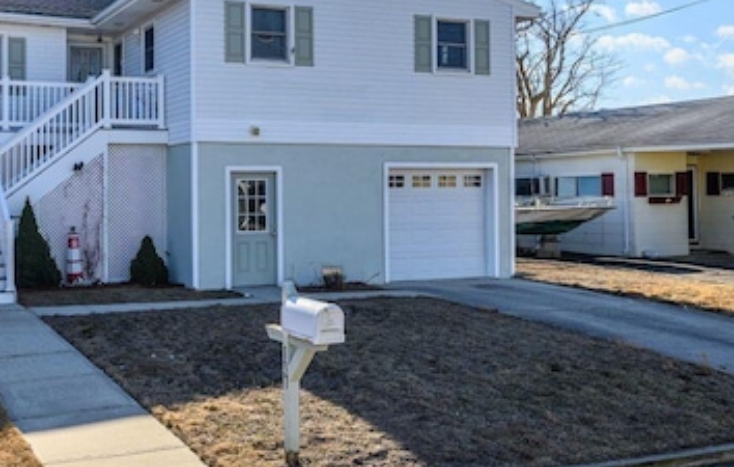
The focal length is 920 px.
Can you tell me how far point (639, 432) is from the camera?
25.2 ft

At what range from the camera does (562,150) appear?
85.7 feet

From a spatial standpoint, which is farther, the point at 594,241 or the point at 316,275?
the point at 594,241

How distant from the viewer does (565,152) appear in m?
25.9

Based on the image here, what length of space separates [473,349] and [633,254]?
14.6m

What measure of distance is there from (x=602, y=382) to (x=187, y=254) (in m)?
7.85

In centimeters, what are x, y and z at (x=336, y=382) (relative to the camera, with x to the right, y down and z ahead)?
(-29, 140, 868)

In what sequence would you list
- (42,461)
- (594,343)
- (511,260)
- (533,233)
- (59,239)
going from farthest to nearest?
(533,233)
(511,260)
(59,239)
(594,343)
(42,461)

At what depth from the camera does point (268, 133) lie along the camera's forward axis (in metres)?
15.3

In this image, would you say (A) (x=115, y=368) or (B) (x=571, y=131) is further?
(B) (x=571, y=131)

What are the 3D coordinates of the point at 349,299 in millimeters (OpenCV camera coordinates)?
(-280, 986, 13763)

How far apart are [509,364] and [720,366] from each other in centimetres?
241

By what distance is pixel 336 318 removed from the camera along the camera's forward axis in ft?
19.1

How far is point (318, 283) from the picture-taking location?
15.8 meters

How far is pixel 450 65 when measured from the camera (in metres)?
17.1

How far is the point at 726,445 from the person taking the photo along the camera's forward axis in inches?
296

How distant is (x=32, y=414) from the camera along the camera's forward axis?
7.28 m

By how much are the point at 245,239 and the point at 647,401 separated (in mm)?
8196

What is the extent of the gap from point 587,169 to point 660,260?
3.35 m

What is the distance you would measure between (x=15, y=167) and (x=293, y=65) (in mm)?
5019

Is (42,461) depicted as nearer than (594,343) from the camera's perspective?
Yes

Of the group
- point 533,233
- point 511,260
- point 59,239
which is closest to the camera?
point 59,239

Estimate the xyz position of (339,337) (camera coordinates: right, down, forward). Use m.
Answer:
(-0.19, 0.66, 5.92)
